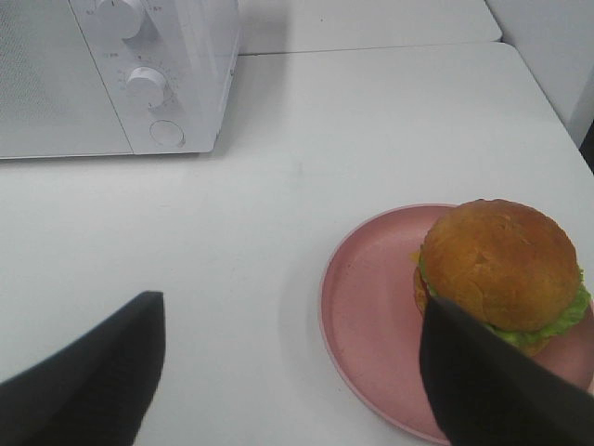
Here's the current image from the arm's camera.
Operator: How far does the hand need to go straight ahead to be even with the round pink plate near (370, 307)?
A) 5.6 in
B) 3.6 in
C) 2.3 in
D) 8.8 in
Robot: D) 8.8 in
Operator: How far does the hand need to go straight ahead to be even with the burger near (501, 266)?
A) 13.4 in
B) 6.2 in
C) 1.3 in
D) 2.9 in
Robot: B) 6.2 in
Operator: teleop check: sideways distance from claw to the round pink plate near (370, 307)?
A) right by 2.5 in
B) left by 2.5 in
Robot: A) right by 2.5 in
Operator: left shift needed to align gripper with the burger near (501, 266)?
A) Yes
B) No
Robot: B) No
